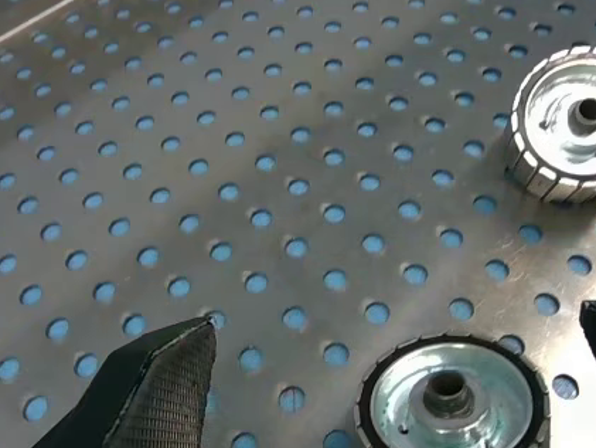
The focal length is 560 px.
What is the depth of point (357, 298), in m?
0.165
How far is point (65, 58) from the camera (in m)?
0.234
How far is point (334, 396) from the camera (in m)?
0.150
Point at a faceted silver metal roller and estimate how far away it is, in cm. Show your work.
Pixel: (453, 407)
Edge pixels: (363, 444), (548, 444)
Size in the image = 548 - 363 = 185 px
True size ≈ 3.8 cm
Distance = focal length × true size / size in the image = 560 × 3.8 / 185 = 11.5 cm
